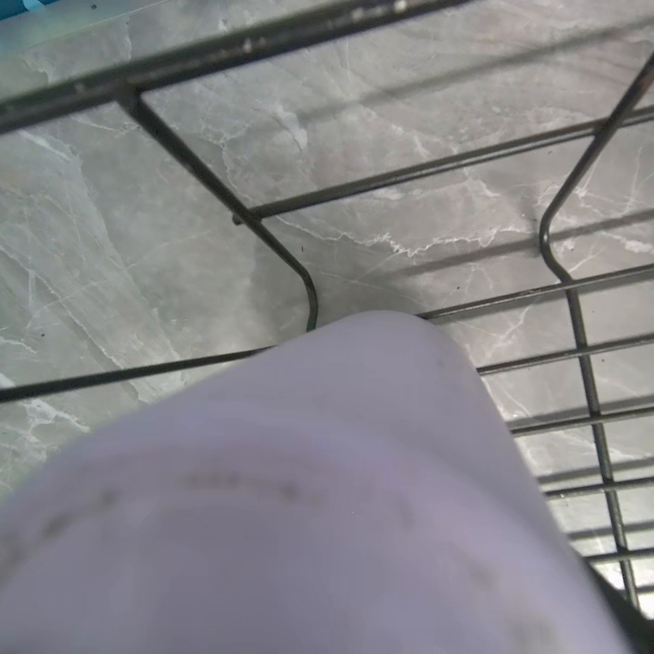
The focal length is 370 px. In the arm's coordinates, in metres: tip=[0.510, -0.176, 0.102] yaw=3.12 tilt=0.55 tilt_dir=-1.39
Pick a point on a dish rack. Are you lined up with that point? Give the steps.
Dish rack: pixel (303, 30)
Going straight down, the gripper lands at: (377, 456)
Offset right in the image ≈ -0.005 m
Offset up in the image ≈ 0.097 m
Image right, in the arm's axes = (cos(yaw), sin(yaw)) = (cos(3.12), sin(3.12)) = (-1.000, 0.022)
Image up, in the arm's axes = (-sin(yaw), cos(yaw)) = (-0.022, -1.000)
Move = offset right × image right + offset up × image up = -0.005 × (-1.000, 0.022) + 0.097 × (-0.022, -1.000) = (0.003, -0.097) m
Target = tip + move = (0.510, -0.176) + (0.003, -0.097) = (0.513, -0.273) m
Distance to move = √(0.003² + (-0.097)²) = 0.097 m
Lined up (within 0.02 m)? 0.097 ≥ 0.02, so no
